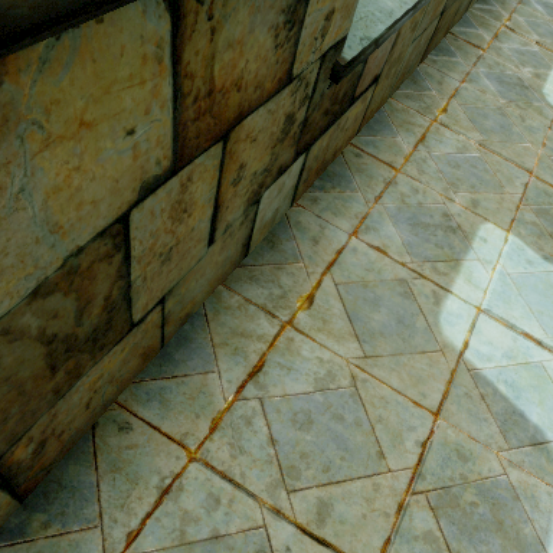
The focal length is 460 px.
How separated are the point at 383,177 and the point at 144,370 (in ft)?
7.95

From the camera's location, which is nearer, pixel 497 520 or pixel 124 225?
pixel 124 225

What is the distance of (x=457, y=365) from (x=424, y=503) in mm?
904

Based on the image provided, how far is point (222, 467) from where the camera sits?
206 centimetres

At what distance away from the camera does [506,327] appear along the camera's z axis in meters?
3.01

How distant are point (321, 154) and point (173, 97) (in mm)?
2017

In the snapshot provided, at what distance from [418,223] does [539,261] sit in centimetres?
96

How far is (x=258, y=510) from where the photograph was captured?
195 centimetres

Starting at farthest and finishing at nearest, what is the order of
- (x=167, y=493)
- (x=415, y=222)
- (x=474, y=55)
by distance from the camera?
(x=474, y=55) > (x=415, y=222) > (x=167, y=493)

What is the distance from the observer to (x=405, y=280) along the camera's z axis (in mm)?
3074

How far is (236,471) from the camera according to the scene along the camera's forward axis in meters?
2.06

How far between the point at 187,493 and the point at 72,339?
0.91 metres

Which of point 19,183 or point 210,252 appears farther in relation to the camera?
point 210,252

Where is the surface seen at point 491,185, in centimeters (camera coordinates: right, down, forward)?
(180, -74, 397)

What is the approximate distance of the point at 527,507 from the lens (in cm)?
223

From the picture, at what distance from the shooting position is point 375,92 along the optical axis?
12.3 feet

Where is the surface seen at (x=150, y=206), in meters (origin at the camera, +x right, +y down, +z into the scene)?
(-0.41, -0.22, 1.55)

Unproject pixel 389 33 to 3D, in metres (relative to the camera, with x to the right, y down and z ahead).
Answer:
(0.66, -1.38, 2.89)

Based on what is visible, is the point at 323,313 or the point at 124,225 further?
the point at 323,313

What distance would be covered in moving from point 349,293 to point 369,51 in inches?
52.6

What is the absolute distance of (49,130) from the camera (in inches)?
40.2

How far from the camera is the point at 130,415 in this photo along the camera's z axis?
6.93 feet

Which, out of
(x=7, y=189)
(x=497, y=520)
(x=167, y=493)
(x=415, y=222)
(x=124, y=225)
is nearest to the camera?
(x=7, y=189)
